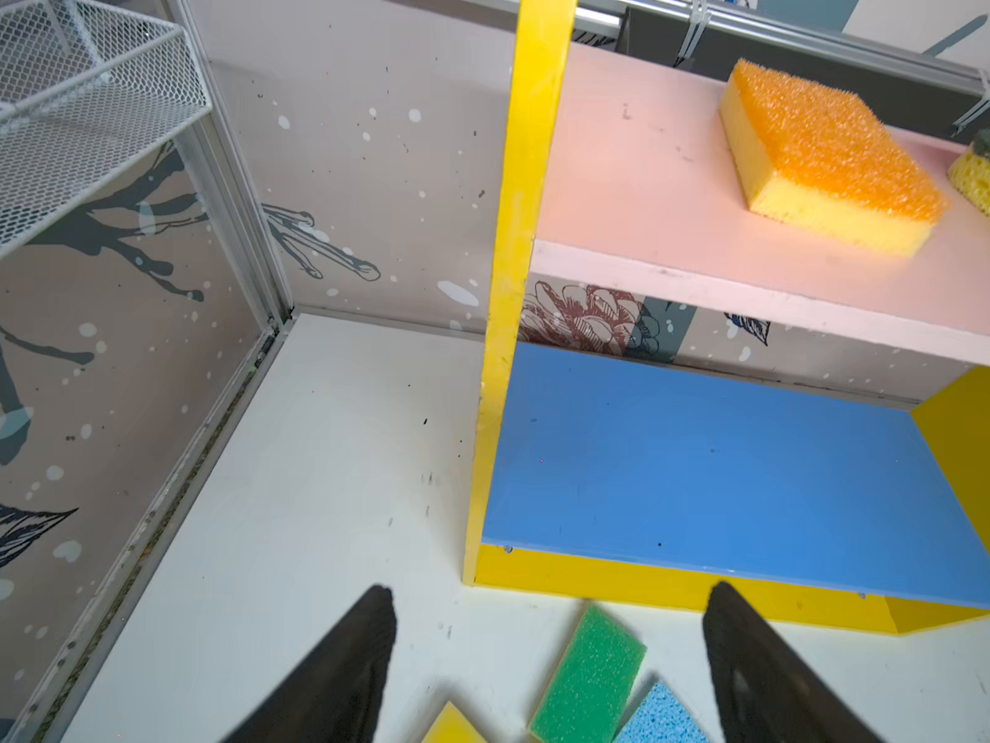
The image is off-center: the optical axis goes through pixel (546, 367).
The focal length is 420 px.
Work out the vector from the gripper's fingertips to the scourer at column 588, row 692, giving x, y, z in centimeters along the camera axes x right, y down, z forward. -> (3.9, 23.4, 29.2)
